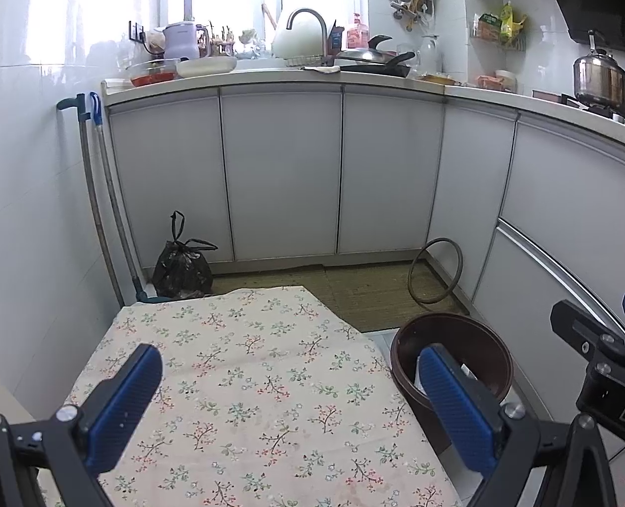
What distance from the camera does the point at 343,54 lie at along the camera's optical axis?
1058mm

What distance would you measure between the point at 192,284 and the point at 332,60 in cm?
111.5

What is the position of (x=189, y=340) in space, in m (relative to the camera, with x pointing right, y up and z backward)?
(-0.244, -0.174, -0.559)

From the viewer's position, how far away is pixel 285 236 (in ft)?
3.735

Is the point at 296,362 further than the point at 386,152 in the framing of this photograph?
No

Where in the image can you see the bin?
[451,346]

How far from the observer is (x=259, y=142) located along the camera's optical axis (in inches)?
37.28

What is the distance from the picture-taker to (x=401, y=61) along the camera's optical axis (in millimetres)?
879

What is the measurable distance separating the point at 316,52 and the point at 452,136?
0.711 metres

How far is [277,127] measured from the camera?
93.2cm

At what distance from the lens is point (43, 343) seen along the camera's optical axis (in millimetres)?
456

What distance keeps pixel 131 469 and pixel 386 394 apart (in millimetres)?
435

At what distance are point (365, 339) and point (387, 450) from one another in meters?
0.241

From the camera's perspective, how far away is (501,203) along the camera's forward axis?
0.770 m

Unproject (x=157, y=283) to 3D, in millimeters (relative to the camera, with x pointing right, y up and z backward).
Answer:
(-515, -98, -924)

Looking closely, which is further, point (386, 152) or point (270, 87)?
point (386, 152)

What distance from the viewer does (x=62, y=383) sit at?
1.617 ft

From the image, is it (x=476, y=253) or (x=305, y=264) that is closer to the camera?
(x=476, y=253)

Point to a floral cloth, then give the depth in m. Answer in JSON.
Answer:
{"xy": [263, 405], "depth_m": 0.449}
